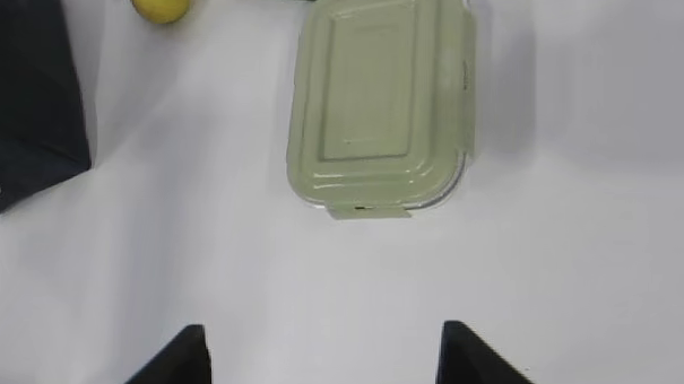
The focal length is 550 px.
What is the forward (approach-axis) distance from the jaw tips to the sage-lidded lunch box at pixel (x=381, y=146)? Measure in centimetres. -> 19.8
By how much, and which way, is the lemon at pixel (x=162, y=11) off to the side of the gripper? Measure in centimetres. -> left 11.9
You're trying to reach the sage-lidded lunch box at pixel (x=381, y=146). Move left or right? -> right
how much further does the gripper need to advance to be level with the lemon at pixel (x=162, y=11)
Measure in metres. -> 0.393
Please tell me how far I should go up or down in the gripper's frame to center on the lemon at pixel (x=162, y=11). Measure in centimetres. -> up 5.8
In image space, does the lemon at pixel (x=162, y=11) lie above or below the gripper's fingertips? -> above
